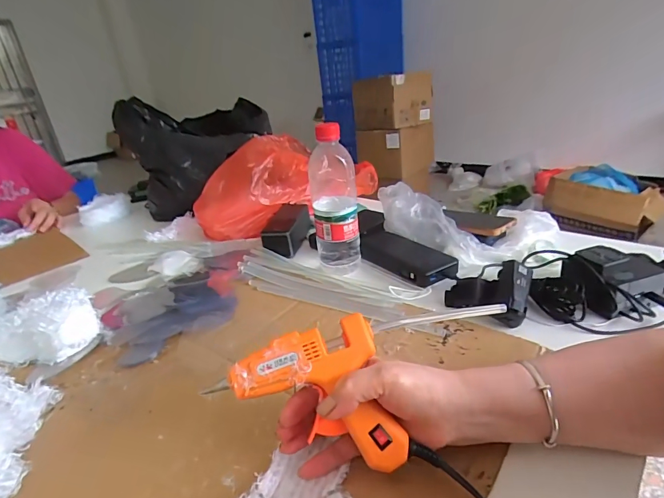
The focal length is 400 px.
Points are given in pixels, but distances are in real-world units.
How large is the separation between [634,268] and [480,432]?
0.295 m

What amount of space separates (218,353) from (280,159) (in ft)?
1.441

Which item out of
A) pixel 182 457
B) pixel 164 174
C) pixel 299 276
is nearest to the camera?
pixel 182 457

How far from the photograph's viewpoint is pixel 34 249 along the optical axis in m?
0.877

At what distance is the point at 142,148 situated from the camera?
86.8 cm

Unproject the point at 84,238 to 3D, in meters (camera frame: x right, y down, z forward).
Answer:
(-0.597, -0.026, 0.955)

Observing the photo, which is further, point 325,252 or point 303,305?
point 325,252

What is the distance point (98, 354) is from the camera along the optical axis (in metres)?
0.468

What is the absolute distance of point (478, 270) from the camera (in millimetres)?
573

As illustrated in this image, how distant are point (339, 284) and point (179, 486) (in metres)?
0.306

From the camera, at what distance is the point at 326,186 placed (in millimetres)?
575

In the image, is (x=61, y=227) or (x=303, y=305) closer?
(x=303, y=305)

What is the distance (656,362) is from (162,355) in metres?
0.466

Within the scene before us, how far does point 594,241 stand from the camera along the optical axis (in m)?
0.631

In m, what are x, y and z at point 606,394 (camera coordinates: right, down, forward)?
(0.200, 0.106, 0.288)

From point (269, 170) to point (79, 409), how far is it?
19.75 inches

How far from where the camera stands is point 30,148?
1201mm

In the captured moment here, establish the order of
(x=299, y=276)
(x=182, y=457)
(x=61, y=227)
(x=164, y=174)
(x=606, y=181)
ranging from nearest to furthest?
(x=182, y=457) < (x=299, y=276) < (x=164, y=174) < (x=61, y=227) < (x=606, y=181)

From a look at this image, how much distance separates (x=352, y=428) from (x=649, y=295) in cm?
37.9

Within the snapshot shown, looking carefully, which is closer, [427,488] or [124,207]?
[427,488]

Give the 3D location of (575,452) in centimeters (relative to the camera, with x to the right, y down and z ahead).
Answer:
(18.8, 15.7, 30.4)

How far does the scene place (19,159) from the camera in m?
1.209

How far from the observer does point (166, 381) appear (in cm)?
41.8
